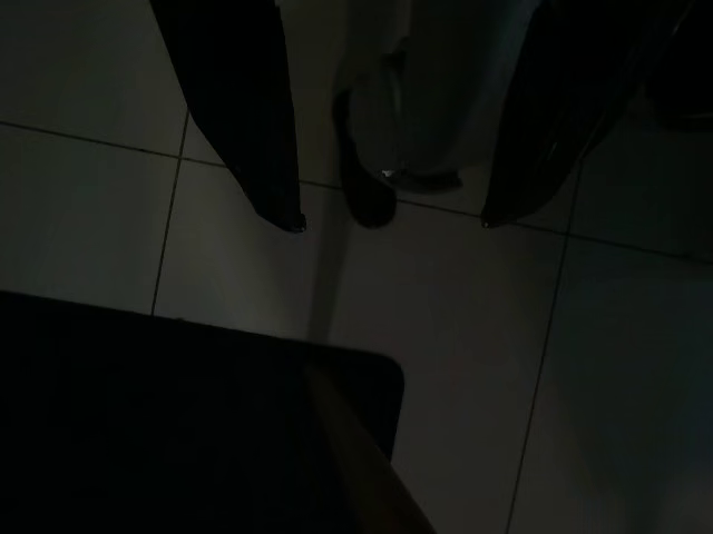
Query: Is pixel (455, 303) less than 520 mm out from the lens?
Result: No.
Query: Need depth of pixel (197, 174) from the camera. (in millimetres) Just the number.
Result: 662
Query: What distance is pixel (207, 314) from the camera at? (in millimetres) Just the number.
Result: 674
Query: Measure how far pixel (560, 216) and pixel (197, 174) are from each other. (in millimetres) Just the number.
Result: 566
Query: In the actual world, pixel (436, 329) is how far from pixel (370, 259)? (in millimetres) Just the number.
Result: 151
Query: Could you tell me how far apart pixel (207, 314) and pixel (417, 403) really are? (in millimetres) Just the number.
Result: 355
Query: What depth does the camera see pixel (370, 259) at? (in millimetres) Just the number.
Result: 677
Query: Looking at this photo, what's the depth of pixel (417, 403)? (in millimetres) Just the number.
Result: 695
